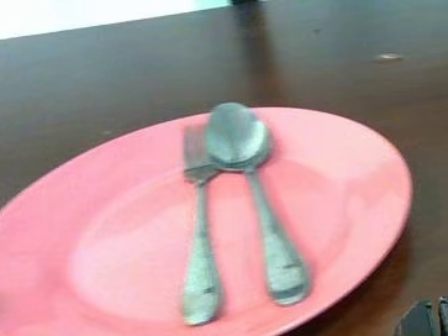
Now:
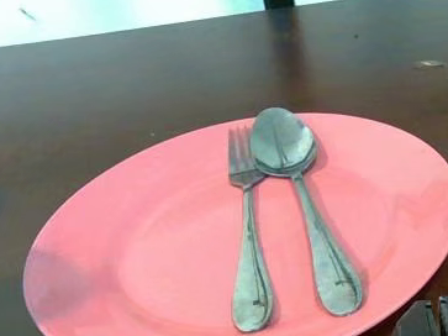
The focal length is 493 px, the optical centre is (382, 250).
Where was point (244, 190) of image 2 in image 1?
[198, 186]
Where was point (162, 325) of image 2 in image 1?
[109, 321]
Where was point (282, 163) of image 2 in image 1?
[235, 158]
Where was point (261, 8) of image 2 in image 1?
[223, 4]
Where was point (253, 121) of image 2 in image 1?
[208, 117]
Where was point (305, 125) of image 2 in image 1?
[259, 119]
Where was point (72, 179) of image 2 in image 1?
[23, 180]
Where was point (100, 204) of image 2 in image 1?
[48, 203]
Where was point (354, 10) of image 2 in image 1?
[317, 5]
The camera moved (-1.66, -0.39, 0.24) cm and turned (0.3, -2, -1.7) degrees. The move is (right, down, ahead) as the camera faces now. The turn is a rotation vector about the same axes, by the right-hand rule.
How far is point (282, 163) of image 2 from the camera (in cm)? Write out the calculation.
Match in image 1: (235, 158)
Lens distortion: small
Without the rotation = (235, 158) rotated by (-0.3, 2, 1.7) degrees = (256, 158)
Disparity in x = 256 - 282 = -26 px
Pixels from centre = 256 - 382 = -126 px
Depth = (focal length * move right - pixels from centre * move ahead) / disparity = (493 * (-1.66) - (-126) * 0.24) / (-26) = (-818.38 - (-30.24)) / (-26) = -788.14 / (-26) = 30.3 cm
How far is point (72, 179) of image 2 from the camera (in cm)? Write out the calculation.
Match in image 1: (23, 180)
Lens distortion: too large to triangulate
Estimated depth ~ 34.2 cm
